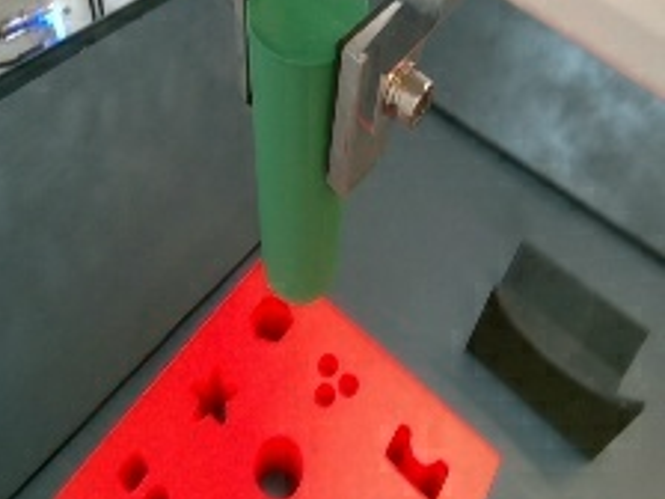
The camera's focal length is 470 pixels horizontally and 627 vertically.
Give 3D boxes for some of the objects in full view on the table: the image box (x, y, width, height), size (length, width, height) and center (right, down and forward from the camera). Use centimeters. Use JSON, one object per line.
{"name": "black curved block", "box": [466, 244, 181, 213], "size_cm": [11.7, 11.0, 6.5], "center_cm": [20.6, 4.8, 45.2]}

